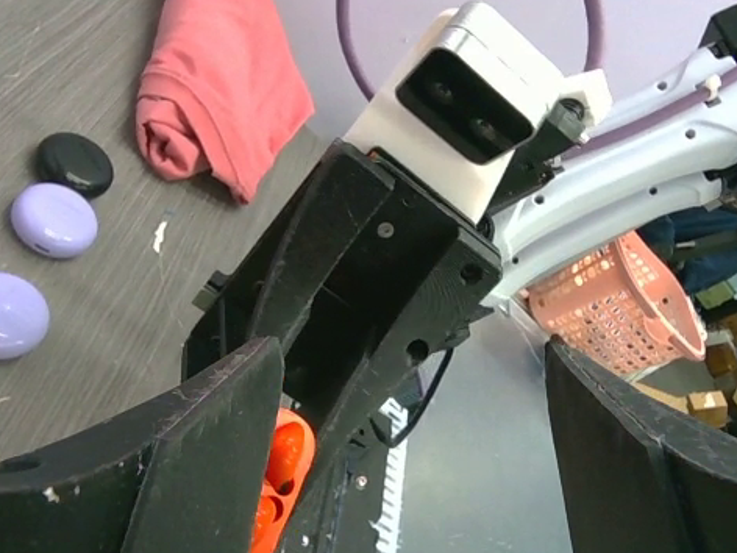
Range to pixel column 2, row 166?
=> ~40.7 centimetres
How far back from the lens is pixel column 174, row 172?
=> ~49.8 centimetres
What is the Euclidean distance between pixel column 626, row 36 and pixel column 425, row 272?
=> ~57.6 centimetres
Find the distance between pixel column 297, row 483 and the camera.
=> ~17.2 centimetres
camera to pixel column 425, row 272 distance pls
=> ~20.7 centimetres
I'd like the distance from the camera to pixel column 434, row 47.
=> ~18.0 centimetres
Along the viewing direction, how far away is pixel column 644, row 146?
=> ~34.5 centimetres
